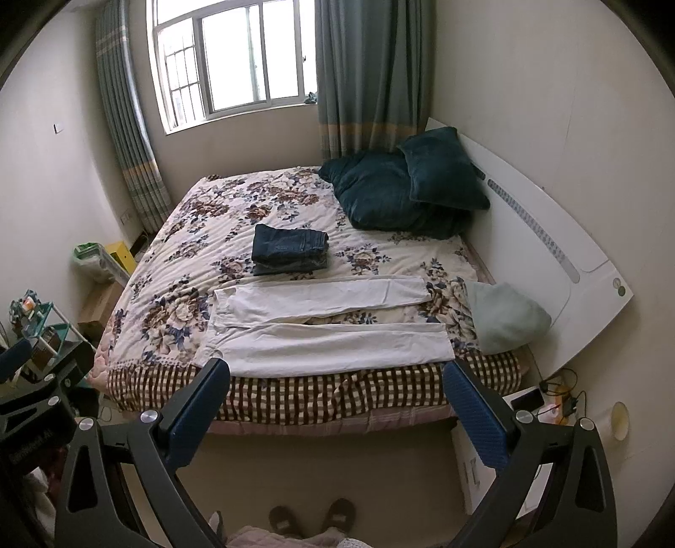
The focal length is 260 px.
Depth of the surface at (233, 251) from the viewer? Reply in plain English.
Answer:
It's roughly 1.26 m from the lens.
Depth of the surface at (292, 245) from the viewer? Reply in plain English.
Answer:
It's roughly 1.10 m from the lens.
Depth of the surface at (459, 253) from the viewer? Reply in plain English.
Answer:
It's roughly 1.23 m from the lens.
Depth of the surface at (204, 170) from the viewer? Reply in plain English.
Answer:
It's roughly 2.11 m from the lens.
Depth of the surface at (458, 273) from the viewer? Reply in plain English.
Answer:
It's roughly 1.13 m from the lens.
